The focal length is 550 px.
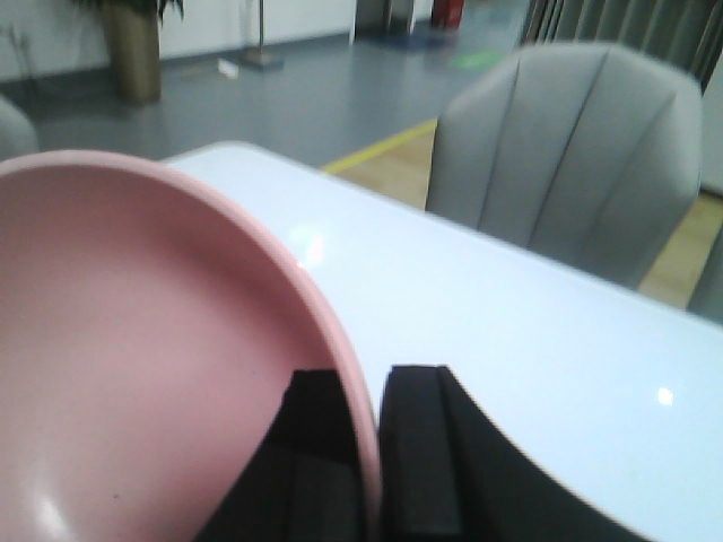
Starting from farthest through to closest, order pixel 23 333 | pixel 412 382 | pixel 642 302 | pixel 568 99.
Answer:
pixel 568 99
pixel 642 302
pixel 23 333
pixel 412 382

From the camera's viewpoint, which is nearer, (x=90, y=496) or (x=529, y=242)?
(x=90, y=496)

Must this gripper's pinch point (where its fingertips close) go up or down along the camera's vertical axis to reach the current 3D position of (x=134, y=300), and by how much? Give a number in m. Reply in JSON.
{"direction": "up", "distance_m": 0.020}

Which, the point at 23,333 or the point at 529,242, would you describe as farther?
the point at 529,242

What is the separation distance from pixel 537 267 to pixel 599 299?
0.265 ft

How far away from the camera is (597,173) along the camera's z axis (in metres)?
1.057

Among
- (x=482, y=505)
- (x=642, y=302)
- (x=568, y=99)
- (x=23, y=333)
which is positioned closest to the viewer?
(x=482, y=505)

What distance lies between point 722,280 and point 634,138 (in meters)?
0.292

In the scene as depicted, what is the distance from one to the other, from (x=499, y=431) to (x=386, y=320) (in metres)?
0.481

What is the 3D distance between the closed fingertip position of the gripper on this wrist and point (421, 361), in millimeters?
415

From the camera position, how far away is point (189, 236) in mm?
142

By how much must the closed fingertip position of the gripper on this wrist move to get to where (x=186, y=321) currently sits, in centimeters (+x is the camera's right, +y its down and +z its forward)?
(-5.1, -1.4, 4.1)

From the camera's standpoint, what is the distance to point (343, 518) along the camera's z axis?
0.073m

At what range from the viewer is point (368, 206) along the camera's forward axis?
2.524 feet

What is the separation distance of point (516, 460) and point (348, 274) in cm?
54.8

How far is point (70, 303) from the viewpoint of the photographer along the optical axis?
154 millimetres

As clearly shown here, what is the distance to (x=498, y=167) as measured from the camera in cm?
115.0

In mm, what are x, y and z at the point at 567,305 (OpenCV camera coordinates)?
(232, 53, 621)

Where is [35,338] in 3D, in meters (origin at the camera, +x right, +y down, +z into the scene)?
(-0.088, 0.022, 0.153)

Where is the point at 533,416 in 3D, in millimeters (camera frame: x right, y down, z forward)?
(151, 136, 481)

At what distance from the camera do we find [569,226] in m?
1.117

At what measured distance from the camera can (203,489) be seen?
0.501 ft

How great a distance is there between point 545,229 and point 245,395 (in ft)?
3.613

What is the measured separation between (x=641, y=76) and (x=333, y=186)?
2.071ft

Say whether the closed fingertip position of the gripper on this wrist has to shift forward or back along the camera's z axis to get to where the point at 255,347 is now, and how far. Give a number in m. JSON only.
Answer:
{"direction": "forward", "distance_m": 0.037}

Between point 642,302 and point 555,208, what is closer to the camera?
point 642,302

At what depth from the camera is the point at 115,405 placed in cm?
16.0
